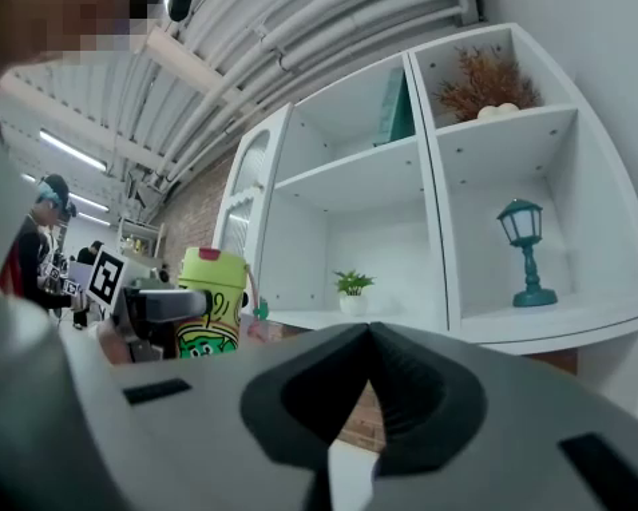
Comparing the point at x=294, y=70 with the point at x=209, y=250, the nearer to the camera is the point at x=209, y=250.
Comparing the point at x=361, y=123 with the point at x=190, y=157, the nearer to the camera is the point at x=361, y=123.
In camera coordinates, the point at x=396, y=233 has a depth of 53cm.
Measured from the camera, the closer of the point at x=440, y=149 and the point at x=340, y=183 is the point at x=440, y=149.
